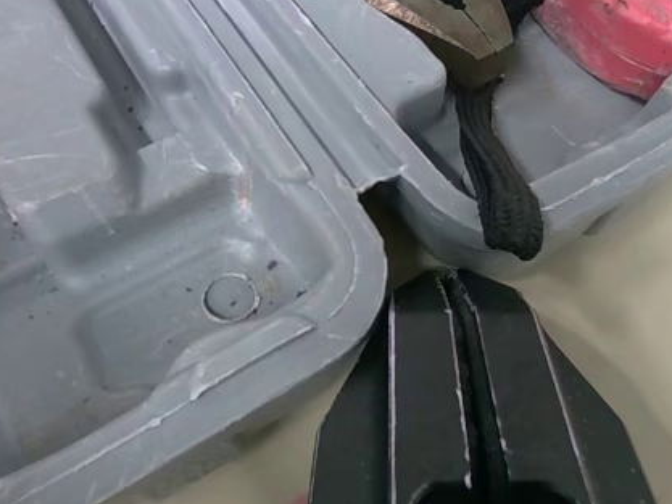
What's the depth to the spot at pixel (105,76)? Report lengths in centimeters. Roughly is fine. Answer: 11cm
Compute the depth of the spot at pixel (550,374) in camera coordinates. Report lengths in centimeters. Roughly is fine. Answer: 7cm
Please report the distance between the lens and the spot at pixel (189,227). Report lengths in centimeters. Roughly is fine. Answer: 9cm
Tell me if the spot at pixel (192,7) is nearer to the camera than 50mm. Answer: no
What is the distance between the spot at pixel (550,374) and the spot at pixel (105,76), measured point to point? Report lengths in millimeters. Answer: 84mm
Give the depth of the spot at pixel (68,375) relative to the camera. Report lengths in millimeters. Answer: 84mm
